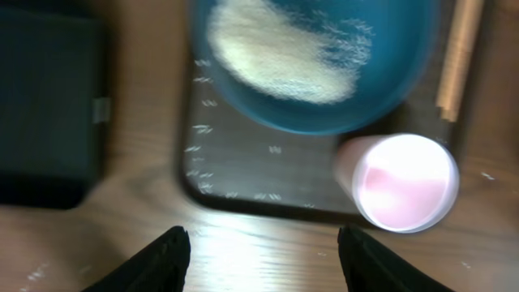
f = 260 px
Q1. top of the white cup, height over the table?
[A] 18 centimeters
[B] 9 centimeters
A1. [B] 9 centimeters

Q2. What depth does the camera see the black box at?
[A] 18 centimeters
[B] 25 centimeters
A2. [B] 25 centimeters

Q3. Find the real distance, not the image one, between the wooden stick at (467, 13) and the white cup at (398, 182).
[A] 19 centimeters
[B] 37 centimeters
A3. [A] 19 centimeters

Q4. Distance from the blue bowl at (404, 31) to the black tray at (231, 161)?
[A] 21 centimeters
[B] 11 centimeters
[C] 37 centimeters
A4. [A] 21 centimeters

